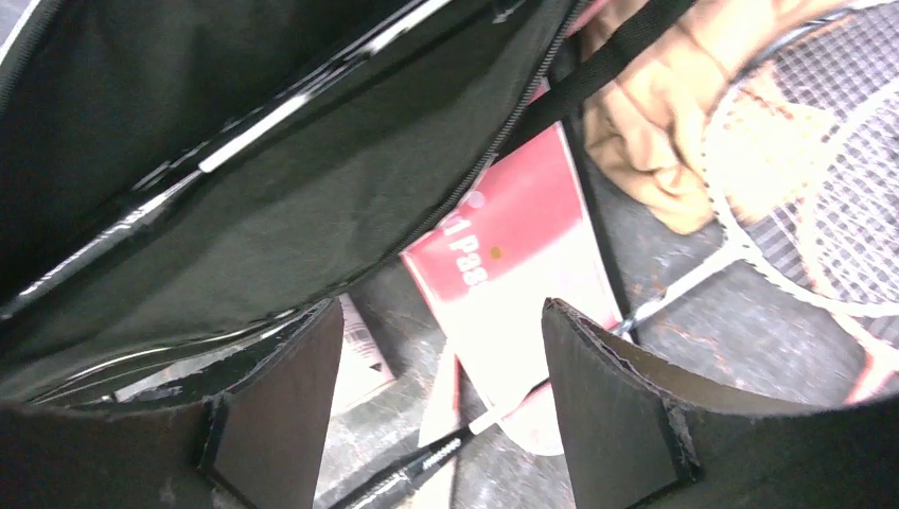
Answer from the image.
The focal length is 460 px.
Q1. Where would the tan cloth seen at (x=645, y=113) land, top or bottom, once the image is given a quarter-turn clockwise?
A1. Bottom

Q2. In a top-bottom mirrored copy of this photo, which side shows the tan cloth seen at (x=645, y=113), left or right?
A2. Right

